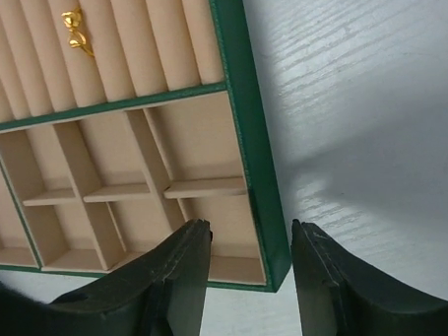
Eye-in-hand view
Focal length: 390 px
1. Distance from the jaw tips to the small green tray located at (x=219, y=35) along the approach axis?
approximately 4.2 cm
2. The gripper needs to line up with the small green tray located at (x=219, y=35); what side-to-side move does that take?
left: 0.9 cm
